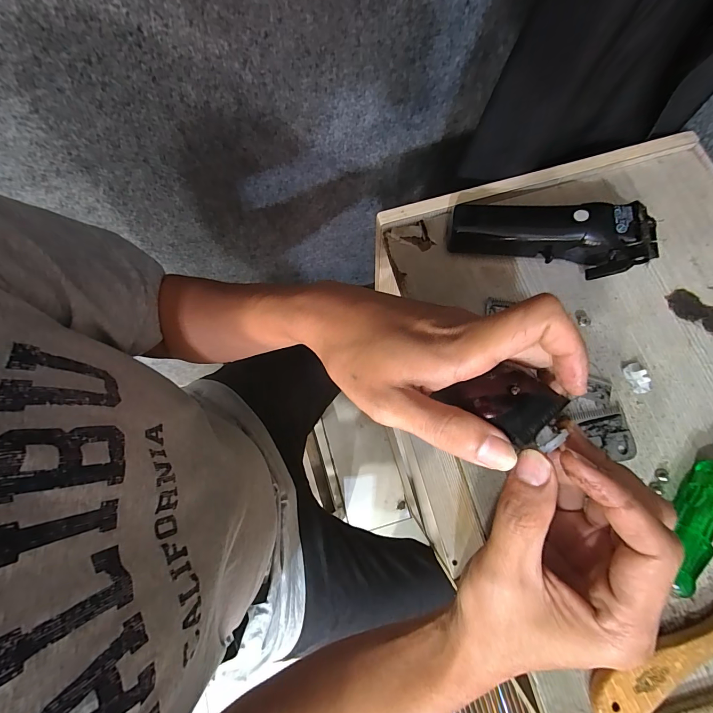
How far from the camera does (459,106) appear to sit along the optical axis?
0.469 m

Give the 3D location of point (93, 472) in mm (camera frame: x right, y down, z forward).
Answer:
(-163, 72, 219)

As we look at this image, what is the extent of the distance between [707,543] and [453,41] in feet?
1.658

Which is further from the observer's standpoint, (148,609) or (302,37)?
(302,37)

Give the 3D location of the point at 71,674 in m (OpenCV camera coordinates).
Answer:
(-0.141, 0.158, 0.176)

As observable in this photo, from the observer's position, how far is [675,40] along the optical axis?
26.4cm

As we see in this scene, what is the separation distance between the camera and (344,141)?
1.520 ft

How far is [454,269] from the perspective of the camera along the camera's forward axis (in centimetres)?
31.1

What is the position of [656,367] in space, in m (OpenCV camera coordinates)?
(0.234, 0.008, 0.276)

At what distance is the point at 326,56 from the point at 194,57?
0.128 m

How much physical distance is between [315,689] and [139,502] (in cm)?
19.7

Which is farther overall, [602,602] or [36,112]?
[36,112]

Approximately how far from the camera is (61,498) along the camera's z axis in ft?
0.652

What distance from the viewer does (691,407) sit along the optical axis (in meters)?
0.267

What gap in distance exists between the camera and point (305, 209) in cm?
56.4

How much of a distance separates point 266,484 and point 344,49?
0.493 m

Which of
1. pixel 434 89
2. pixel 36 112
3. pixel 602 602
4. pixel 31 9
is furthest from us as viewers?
pixel 434 89

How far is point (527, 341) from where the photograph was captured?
165 mm

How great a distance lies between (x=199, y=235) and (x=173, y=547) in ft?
1.457

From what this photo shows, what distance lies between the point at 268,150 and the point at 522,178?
306 mm

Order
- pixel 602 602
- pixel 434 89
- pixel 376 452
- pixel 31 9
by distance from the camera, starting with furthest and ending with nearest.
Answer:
pixel 376 452, pixel 434 89, pixel 31 9, pixel 602 602

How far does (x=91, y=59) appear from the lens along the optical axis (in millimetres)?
306

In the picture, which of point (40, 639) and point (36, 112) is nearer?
point (40, 639)
